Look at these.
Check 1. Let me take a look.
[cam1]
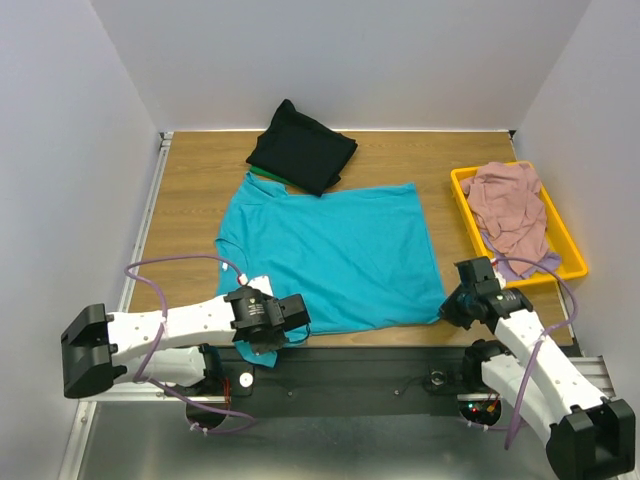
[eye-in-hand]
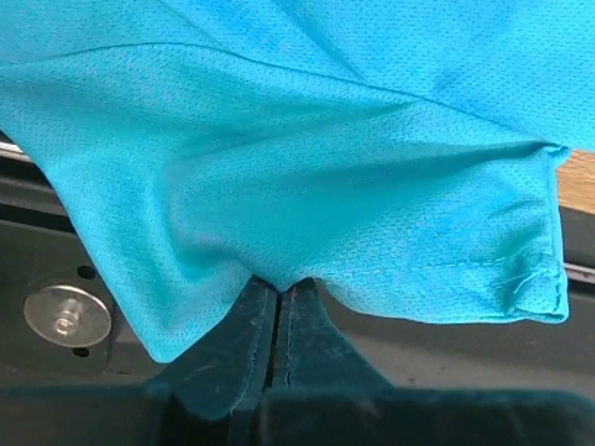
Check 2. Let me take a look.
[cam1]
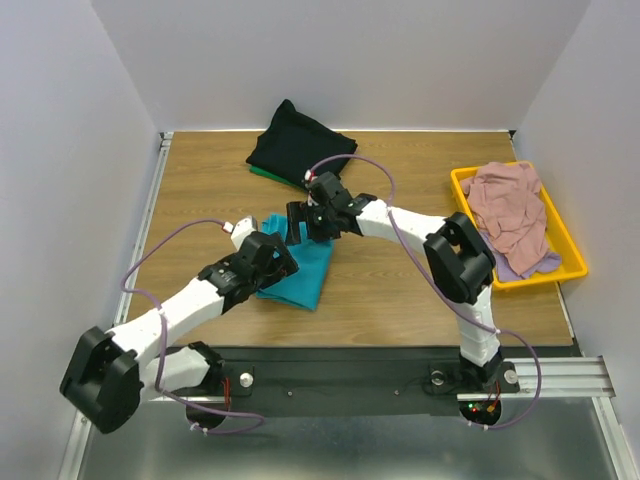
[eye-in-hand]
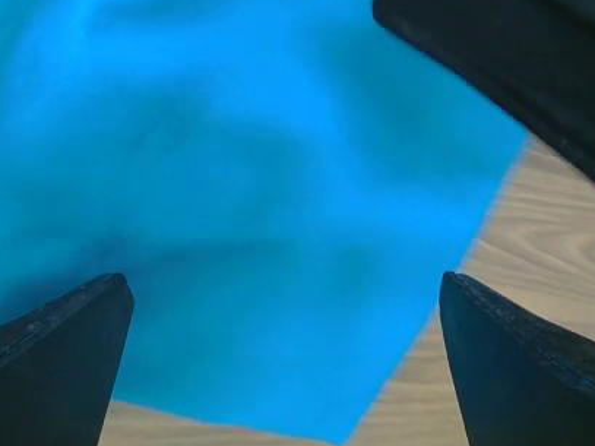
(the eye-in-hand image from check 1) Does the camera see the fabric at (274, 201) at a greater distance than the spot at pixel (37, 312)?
No.
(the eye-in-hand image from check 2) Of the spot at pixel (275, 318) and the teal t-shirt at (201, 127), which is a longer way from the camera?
The spot at pixel (275, 318) is further away.
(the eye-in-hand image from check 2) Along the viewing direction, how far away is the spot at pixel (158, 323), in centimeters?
The camera is 19.8cm from the spot at pixel (158, 323).
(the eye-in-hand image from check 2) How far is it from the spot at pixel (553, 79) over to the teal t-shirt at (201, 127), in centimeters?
10.9cm
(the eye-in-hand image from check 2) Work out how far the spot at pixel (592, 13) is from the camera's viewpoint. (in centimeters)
10.6cm from the camera.
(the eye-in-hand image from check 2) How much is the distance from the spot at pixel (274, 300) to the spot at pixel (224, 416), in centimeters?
roughly 4.8cm
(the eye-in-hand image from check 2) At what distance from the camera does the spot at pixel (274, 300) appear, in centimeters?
Close to 21.4cm.
